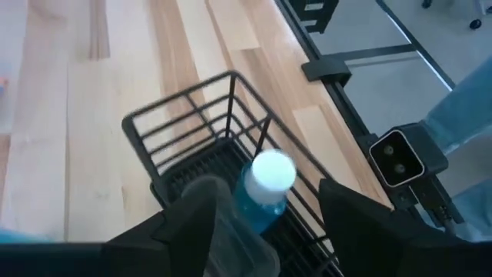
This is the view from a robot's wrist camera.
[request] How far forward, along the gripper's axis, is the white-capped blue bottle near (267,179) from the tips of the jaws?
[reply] 15 millimetres in the pointing direction.
